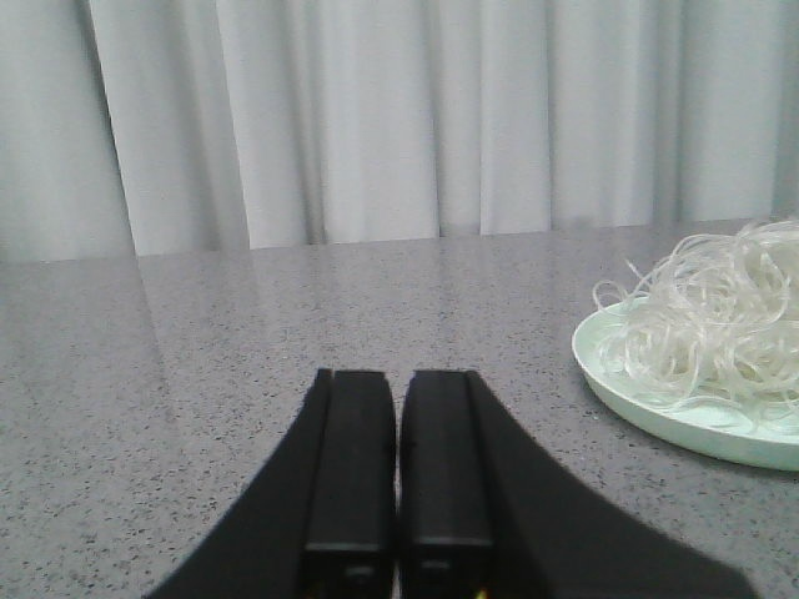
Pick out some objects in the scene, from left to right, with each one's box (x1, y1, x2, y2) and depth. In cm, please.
- light green plate: [572, 307, 799, 470]; 26.3 cm
- white noodle bundle: [593, 220, 799, 434]; 31.6 cm

